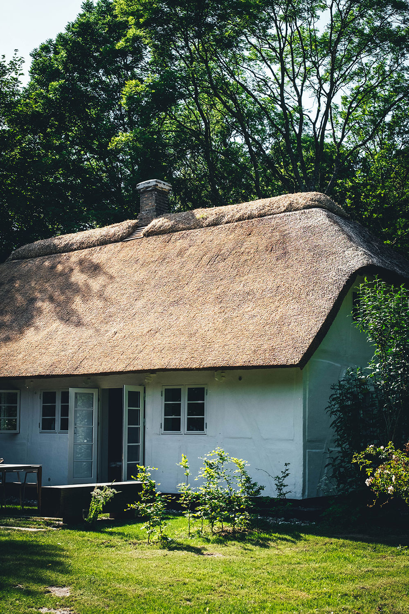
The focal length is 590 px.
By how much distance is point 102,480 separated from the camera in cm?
1244

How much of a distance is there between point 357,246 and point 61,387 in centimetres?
675

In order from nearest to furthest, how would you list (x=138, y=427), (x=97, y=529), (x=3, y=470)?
(x=97, y=529)
(x=3, y=470)
(x=138, y=427)

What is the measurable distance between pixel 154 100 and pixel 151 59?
2.28m

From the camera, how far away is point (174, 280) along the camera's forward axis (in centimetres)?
1225

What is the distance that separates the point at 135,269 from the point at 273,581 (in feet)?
29.2

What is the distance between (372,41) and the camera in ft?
63.0

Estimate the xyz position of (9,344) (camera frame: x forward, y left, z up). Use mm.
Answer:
(13141, 4351, -834)

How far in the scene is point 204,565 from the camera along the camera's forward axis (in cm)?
610

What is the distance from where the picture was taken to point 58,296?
46.1 ft

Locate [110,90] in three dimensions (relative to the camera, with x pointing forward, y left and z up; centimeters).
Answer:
(2472, 395, 906)

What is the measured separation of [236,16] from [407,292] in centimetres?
1186

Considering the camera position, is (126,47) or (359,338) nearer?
(359,338)

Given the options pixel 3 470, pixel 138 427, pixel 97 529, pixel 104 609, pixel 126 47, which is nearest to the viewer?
pixel 104 609

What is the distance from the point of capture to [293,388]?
941 centimetres

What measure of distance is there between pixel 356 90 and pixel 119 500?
1647cm

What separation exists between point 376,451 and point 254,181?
17.6 meters

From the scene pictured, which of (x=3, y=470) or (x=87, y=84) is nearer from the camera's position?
(x=3, y=470)

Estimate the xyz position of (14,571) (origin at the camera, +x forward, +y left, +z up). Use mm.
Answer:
(5648, 1823, -2528)

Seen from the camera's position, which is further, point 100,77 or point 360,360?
point 100,77

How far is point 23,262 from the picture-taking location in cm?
1686

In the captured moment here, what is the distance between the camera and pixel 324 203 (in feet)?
39.9

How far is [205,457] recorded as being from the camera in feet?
33.7
